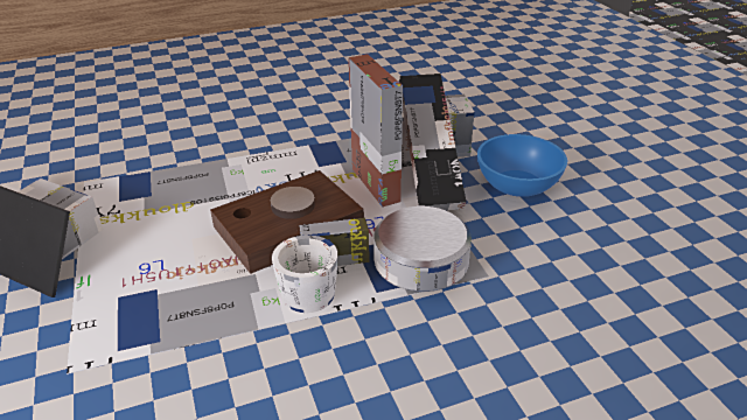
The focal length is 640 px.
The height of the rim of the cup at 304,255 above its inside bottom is 3.8cm.
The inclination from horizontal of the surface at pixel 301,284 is 86 deg.
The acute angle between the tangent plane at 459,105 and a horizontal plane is 0 deg.
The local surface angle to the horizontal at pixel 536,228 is 0 deg.
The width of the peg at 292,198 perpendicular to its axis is 4.2cm.
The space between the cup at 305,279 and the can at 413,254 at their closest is 3.8cm.
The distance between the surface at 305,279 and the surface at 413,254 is 9.4cm.
